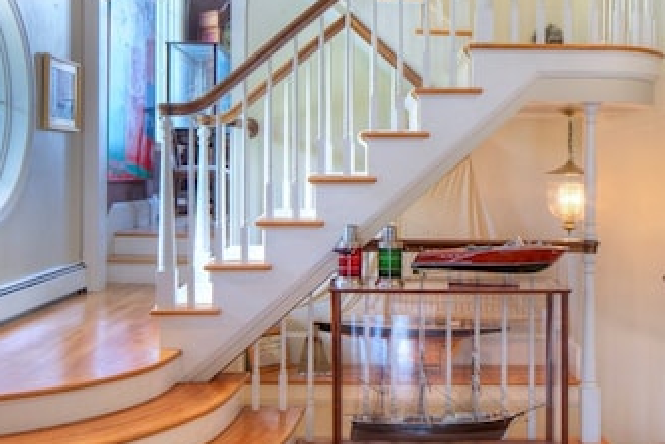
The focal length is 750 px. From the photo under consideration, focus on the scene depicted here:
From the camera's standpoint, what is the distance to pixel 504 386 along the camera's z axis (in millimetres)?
3748

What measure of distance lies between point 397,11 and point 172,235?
1.70 metres

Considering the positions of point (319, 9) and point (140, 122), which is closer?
point (319, 9)

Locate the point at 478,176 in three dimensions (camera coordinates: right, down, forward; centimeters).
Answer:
(98, -31, 497)

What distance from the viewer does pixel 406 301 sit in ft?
13.4

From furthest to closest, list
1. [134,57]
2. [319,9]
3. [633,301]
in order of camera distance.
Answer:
[134,57], [633,301], [319,9]

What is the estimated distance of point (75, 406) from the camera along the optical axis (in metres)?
3.09

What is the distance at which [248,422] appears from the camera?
11.6 feet

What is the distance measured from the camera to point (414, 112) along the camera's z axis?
3855 millimetres

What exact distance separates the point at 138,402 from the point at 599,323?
2950mm

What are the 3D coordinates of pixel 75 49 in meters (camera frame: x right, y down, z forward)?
(-1.76, -1.19, 5.25)

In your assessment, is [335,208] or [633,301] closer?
[335,208]

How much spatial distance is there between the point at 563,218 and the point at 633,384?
4.15 feet

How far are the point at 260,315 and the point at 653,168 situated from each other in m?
2.69

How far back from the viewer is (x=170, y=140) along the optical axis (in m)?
3.53

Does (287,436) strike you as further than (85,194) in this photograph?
No

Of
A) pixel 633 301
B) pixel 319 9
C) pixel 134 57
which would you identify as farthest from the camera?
pixel 134 57

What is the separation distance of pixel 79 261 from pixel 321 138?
260cm

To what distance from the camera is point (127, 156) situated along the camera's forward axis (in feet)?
23.0

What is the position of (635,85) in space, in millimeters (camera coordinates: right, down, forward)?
(1436, -643, 3453)

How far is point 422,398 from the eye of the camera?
365 cm

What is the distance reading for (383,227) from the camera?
11.7 feet

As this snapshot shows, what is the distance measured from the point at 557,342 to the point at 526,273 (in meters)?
0.55
